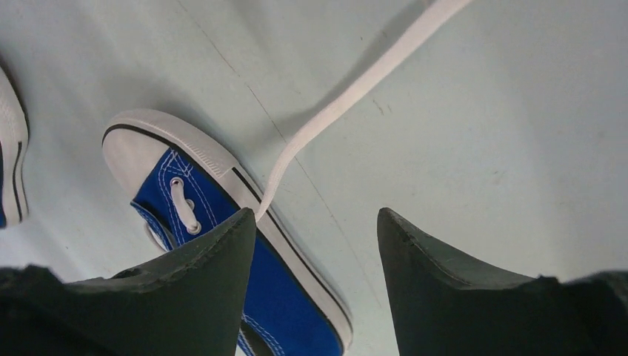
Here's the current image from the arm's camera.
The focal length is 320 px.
Along the approach axis only, how far from the fingertips to the shoe @ 188,185? Answer: 5.5 centimetres.
Is the shoe @ 188,185 positioned to the left or right of the gripper in this frame? Answer: Left.
